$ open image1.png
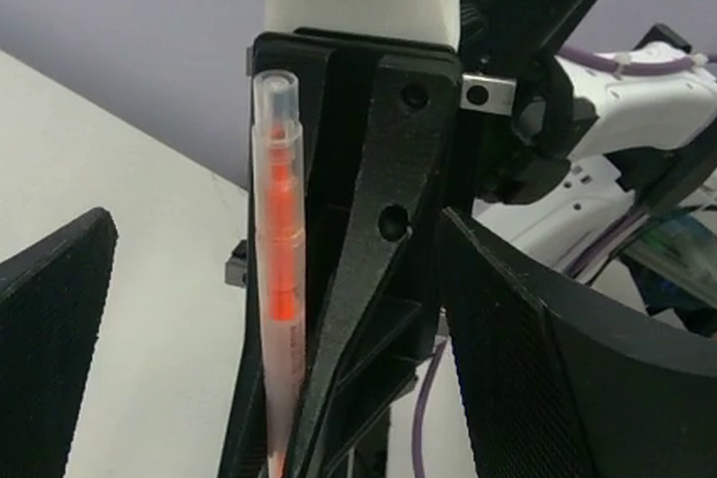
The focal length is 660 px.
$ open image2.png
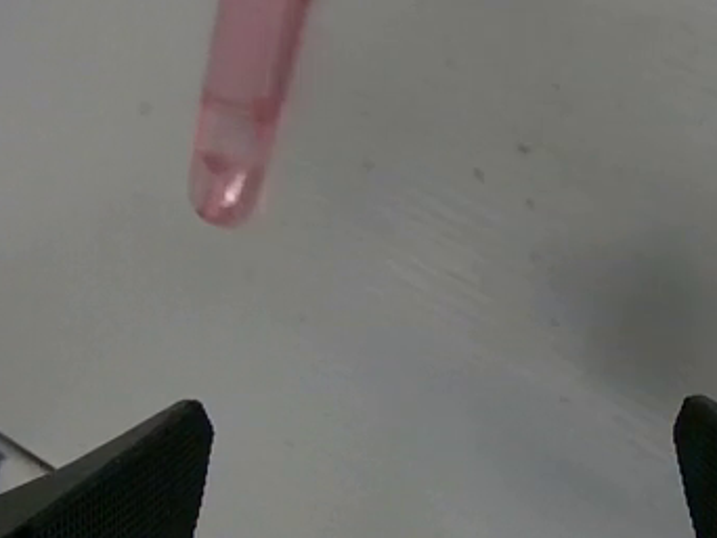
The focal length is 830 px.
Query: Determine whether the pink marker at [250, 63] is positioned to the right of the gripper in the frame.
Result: no
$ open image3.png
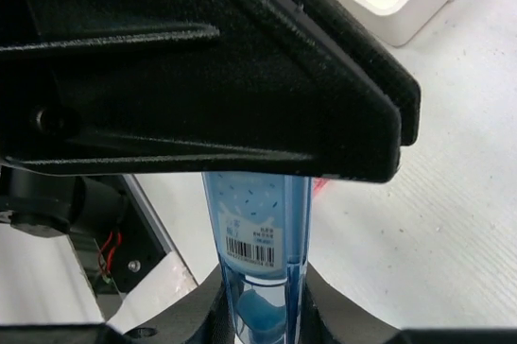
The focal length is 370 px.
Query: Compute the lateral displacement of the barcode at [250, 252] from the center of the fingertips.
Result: 3mm to the left
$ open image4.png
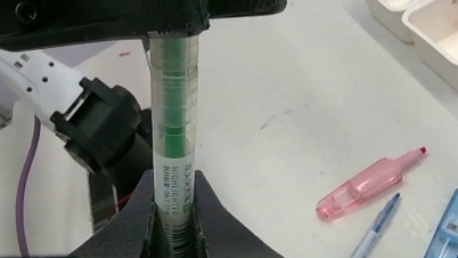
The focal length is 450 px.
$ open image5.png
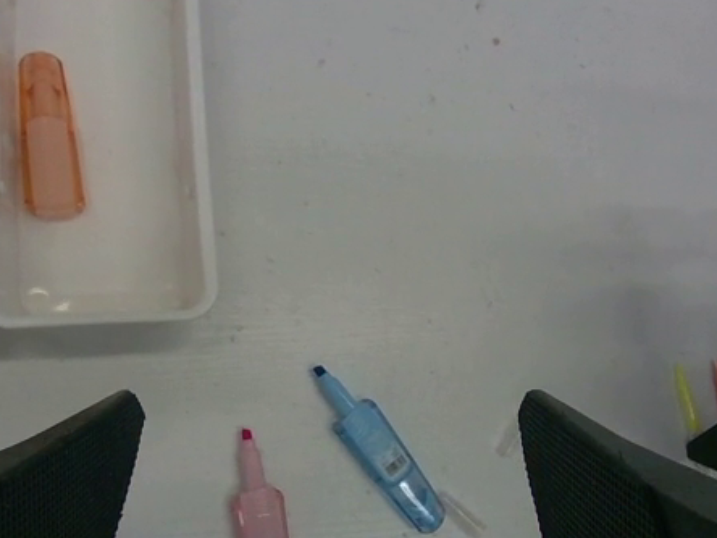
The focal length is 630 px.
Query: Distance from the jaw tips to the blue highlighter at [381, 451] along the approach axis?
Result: roughly 100mm
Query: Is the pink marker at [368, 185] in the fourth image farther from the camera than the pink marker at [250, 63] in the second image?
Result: yes
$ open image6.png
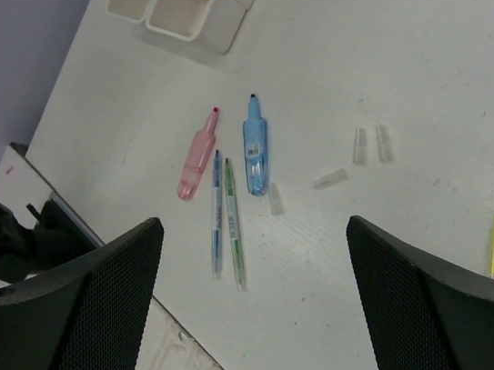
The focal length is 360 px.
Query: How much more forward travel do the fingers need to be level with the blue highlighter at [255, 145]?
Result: roughly 184mm
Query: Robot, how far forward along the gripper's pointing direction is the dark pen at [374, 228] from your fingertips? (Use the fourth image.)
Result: roughly 93mm
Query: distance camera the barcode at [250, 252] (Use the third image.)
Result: roughly 97mm
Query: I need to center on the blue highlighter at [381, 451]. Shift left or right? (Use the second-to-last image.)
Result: right
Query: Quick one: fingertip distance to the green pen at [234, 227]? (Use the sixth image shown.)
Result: roughly 240mm
